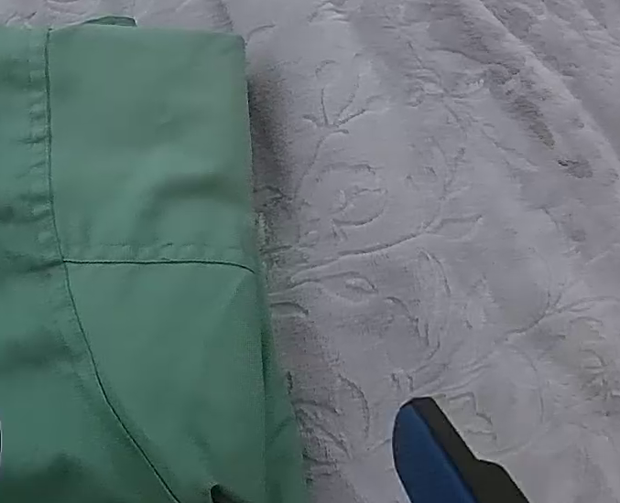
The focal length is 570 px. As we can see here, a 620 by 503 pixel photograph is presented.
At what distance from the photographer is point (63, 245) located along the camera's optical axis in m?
0.214

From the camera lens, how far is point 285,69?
27.0 cm

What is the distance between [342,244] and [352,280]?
0.65 inches

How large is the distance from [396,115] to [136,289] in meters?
0.151

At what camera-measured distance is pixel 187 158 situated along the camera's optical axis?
0.235 meters

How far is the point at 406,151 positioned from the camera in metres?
0.269

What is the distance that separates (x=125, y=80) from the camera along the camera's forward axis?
0.768 ft

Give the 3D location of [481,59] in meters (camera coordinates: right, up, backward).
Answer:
(0.099, 0.105, -0.295)

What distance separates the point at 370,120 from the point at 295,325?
0.346 feet

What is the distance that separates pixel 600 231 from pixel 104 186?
0.820 feet

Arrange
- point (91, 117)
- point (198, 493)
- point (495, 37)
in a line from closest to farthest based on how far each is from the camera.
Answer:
point (198, 493) → point (91, 117) → point (495, 37)

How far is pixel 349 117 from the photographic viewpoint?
0.268m

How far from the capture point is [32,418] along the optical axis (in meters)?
0.190

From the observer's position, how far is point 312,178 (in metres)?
0.257

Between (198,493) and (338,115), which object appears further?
(338,115)

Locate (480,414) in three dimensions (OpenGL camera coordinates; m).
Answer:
(0.079, -0.072, -0.241)

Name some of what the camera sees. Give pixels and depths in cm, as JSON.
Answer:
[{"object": "lilac quilted bed cover", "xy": [531, 143], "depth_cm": 28.6}, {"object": "green garment", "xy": [17, 292], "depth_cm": 20.5}]

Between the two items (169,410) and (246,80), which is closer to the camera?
(169,410)
